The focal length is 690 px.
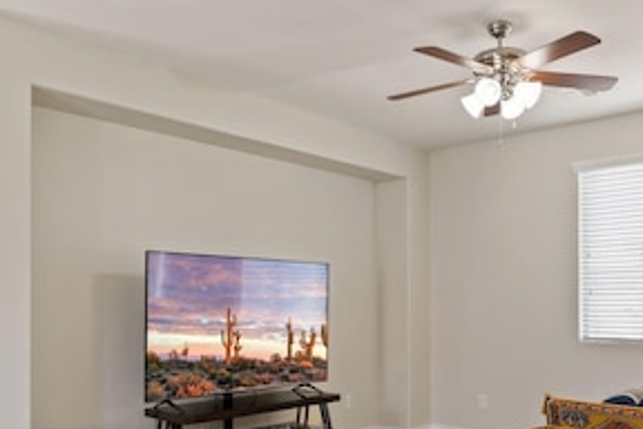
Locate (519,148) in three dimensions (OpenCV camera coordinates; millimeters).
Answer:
(1714, -542, 6065)

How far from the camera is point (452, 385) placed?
624 centimetres

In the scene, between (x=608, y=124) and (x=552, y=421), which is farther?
(x=608, y=124)

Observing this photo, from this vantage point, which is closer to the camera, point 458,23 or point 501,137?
point 458,23

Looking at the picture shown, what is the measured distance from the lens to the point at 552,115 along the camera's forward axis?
5.47 metres

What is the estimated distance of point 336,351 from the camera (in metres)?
5.95

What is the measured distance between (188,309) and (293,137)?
1597mm

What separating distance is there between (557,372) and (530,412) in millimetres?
425

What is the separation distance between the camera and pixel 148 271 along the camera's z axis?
4376mm

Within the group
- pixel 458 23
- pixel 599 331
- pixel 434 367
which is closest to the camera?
pixel 458 23

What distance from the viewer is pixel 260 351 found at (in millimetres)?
4977

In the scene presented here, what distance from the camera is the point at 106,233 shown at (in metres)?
4.57

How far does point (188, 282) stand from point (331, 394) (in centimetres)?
156

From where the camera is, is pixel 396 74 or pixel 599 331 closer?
pixel 396 74

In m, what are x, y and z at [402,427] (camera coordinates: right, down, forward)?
(0.75, 1.96, 6.09)

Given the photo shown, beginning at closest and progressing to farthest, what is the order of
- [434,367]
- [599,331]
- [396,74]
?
[396,74]
[599,331]
[434,367]

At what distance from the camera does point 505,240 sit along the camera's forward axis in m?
6.05

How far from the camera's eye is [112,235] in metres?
4.61

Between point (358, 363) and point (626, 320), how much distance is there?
2298 mm

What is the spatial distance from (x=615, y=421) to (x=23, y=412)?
3.19 m

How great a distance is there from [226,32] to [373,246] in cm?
314

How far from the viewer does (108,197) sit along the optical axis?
461 centimetres

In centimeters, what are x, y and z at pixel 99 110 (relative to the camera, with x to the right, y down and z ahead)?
(-135, -61, 433)
